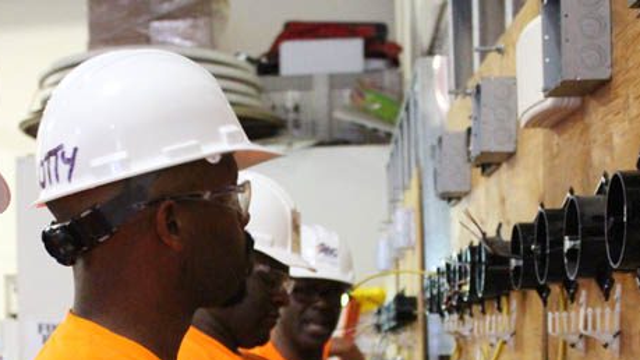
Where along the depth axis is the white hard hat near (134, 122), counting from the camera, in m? 1.626 meters
